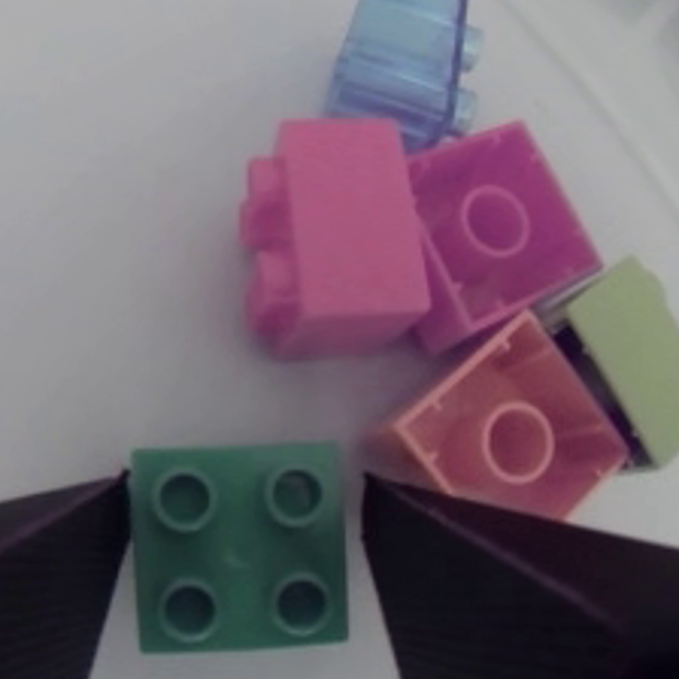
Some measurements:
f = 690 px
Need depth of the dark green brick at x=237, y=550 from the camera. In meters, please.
Roughly 0.096 m.
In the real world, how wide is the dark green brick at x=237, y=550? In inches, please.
Roughly 1.2 in.
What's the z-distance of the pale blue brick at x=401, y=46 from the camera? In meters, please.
Roughly 0.113 m.
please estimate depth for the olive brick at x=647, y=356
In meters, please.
Roughly 0.100 m.
